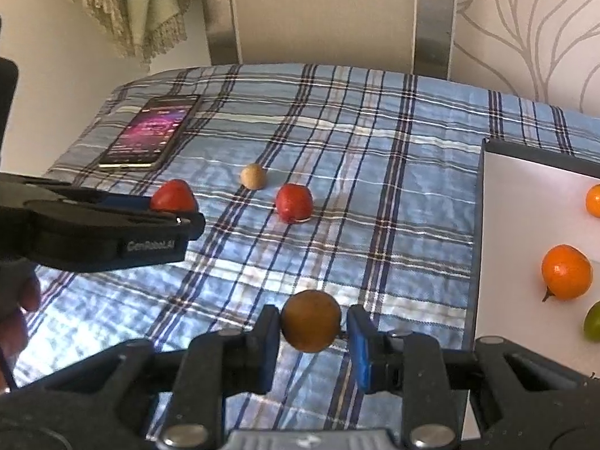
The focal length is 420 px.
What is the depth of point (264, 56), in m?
0.651
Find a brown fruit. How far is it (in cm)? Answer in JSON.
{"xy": [311, 314], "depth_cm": 13.8}
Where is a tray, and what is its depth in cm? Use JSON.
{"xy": [531, 192], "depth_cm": 34.6}
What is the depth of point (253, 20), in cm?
61.5
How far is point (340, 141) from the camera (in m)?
0.432
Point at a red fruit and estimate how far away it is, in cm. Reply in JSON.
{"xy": [292, 199], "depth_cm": 32.5}
